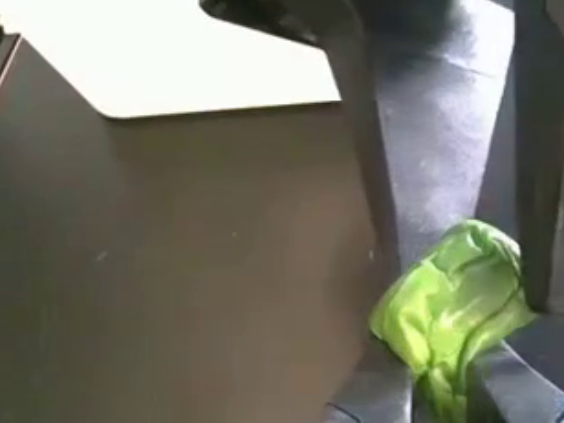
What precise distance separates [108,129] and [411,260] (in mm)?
211

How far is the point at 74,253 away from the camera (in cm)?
25.9

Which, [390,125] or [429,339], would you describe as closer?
[429,339]

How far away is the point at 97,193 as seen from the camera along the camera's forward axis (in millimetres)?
275

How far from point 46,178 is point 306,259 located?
131 millimetres

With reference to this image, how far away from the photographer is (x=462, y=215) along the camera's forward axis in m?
0.13

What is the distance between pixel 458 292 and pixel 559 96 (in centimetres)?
3.4

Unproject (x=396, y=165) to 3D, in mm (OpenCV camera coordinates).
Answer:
(24, -9, 122)

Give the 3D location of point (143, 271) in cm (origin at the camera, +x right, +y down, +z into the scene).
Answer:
(-5.3, 2.4, 24.5)

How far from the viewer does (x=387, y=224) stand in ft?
0.40

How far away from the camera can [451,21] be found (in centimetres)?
13.8

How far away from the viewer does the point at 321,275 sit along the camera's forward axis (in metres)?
0.22

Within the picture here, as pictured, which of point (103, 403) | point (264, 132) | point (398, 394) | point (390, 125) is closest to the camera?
point (398, 394)

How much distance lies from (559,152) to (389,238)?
0.05 meters

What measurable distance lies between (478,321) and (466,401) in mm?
14

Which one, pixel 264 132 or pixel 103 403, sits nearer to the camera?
pixel 103 403

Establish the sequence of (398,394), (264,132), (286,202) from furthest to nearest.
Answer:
(264,132) → (286,202) → (398,394)

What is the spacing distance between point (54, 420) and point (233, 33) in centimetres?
15.1

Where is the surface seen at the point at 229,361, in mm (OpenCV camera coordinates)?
(-18, 53, 213)

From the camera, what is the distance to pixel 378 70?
0.12 metres

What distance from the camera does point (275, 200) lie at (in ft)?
0.81

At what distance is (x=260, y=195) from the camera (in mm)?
251

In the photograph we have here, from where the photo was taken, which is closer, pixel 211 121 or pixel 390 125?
pixel 390 125
